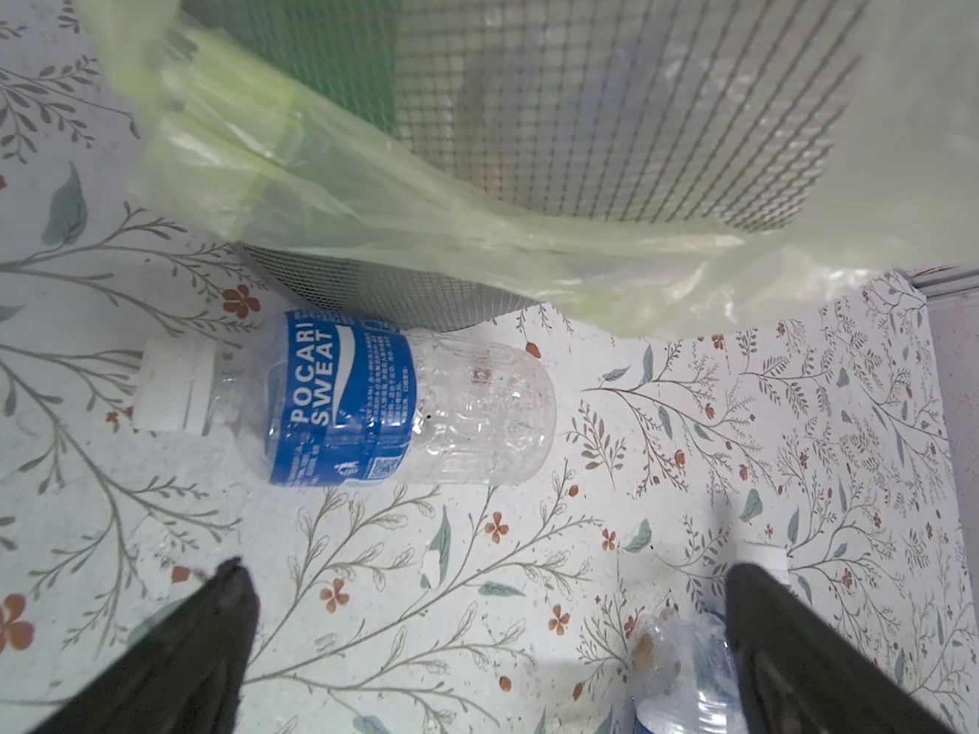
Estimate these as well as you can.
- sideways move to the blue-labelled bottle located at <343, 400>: 5.5 cm left
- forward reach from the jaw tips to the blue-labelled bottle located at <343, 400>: 7.7 cm
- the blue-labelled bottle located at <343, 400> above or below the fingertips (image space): above
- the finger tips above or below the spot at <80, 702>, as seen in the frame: above
